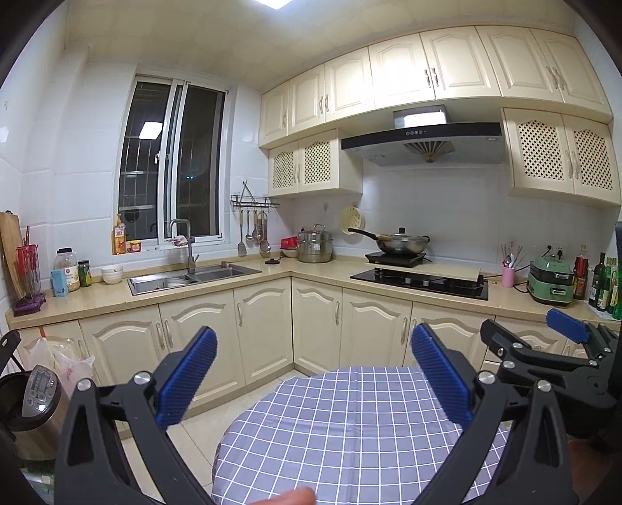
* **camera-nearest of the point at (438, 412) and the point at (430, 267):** point at (438, 412)
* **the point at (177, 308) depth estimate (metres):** 1.01
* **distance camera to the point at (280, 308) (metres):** 1.51
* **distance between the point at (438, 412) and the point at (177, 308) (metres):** 1.12
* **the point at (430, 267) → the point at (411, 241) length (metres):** 0.18
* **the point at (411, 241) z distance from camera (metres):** 1.25
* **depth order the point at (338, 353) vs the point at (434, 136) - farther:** point at (338, 353)
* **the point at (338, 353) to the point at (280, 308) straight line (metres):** 0.46
